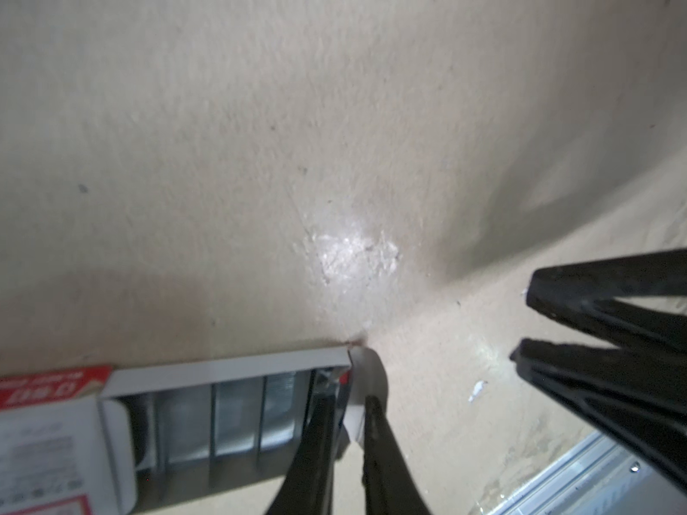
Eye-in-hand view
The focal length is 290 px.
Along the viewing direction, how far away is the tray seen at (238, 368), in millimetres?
Approximately 82 millimetres.
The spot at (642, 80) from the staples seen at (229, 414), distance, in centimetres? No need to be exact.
Approximately 17 centimetres.
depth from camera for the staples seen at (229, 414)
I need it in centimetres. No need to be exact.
Around 8 centimetres.
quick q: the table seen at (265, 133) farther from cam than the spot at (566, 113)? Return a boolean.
False
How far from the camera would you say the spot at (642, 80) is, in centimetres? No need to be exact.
It's 10 centimetres away.
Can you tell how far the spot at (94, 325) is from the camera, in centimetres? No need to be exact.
Its depth is about 7 centimetres.
